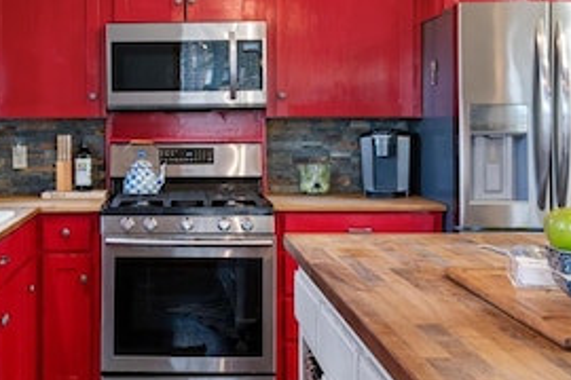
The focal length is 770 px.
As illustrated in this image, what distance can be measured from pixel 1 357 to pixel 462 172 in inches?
77.0

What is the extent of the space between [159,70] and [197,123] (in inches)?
16.0

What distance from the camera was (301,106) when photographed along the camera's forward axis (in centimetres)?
375

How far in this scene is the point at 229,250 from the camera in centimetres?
331

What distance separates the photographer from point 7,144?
149 inches

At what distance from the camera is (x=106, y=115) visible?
3633 millimetres

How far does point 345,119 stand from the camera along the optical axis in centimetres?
406

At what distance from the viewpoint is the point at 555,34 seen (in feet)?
10.8

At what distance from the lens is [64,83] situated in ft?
11.7

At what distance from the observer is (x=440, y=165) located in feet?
11.6

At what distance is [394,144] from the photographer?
12.5 ft

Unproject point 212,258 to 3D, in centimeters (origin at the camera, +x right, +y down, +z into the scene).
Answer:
(-32, 29, 331)

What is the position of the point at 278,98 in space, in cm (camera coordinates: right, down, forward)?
(-4, -45, 373)

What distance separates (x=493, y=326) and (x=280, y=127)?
2731mm

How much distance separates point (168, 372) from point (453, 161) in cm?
151

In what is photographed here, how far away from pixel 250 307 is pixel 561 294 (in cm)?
197

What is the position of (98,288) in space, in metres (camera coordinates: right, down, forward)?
(-0.83, 0.43, 3.34)

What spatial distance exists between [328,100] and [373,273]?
6.82 ft
